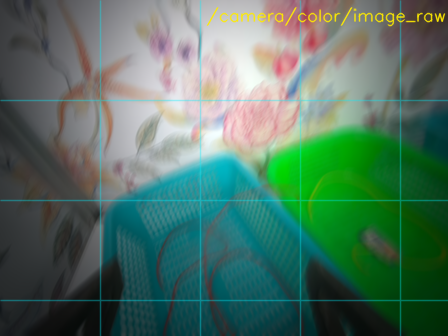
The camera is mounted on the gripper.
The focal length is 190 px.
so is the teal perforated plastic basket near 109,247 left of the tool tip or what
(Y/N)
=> Y.
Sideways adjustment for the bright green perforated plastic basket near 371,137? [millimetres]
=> right by 318
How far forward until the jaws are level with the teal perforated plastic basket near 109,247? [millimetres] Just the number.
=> 134
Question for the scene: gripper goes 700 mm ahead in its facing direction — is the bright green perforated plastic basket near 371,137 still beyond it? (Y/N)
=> N.
